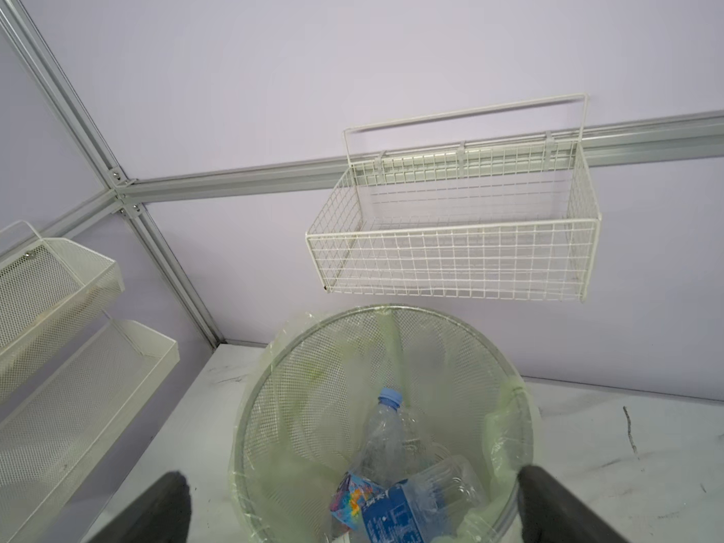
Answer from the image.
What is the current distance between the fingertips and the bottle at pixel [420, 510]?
32.9 centimetres
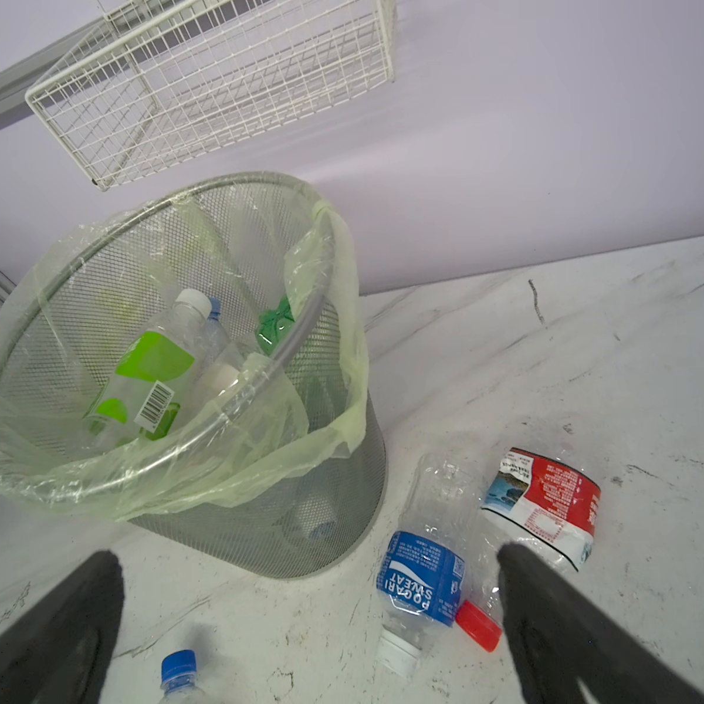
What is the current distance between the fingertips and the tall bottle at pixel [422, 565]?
26.1 centimetres
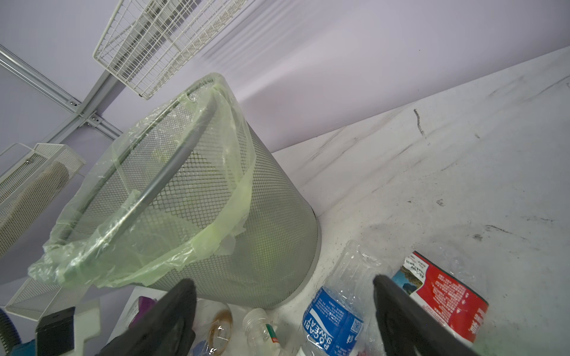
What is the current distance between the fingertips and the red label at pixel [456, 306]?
20.2 centimetres
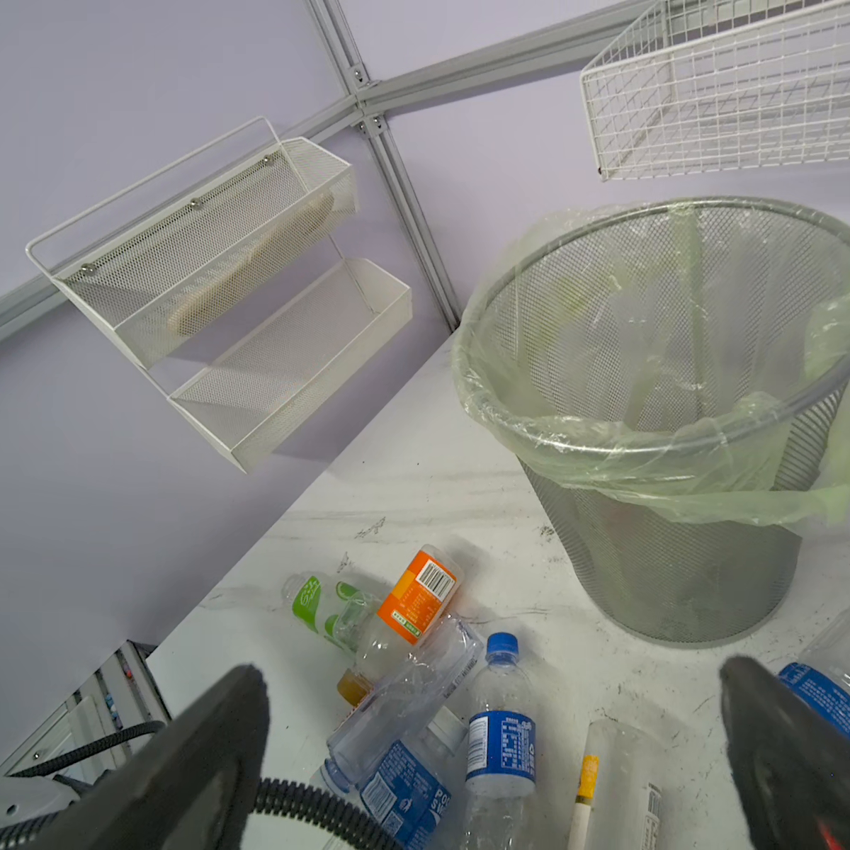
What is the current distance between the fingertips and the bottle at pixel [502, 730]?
34.1 centimetres
